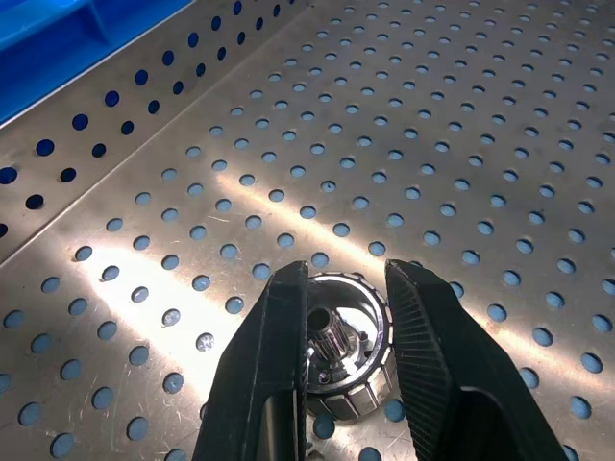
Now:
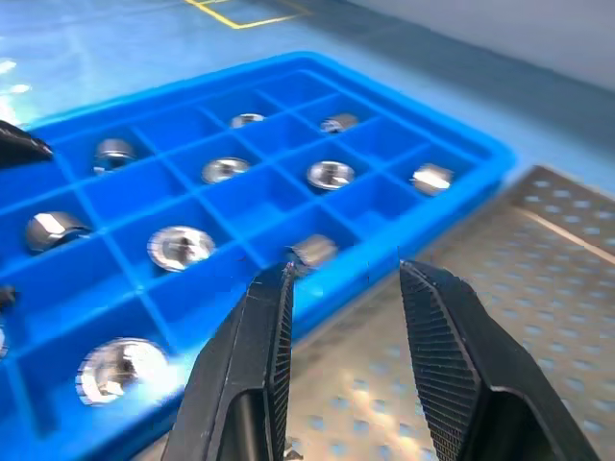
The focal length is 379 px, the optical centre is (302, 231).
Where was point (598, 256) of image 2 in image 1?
out of view
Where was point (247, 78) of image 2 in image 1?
out of view
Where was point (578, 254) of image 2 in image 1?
out of view
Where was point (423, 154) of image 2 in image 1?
out of view
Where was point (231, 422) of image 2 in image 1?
on the gripper
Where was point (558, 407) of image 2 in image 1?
on the gripper
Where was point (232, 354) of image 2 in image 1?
on the gripper
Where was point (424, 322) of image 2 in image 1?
on the gripper
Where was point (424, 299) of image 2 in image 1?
on the gripper
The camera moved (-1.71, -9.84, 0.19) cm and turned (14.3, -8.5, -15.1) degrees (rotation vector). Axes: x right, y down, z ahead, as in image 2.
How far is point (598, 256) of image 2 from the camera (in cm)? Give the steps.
Match in image 1: out of view, so can't triangulate
Depth: about 26.7 cm
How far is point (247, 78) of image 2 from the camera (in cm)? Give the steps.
Match in image 1: out of view, so can't triangulate
Depth: about 34.3 cm
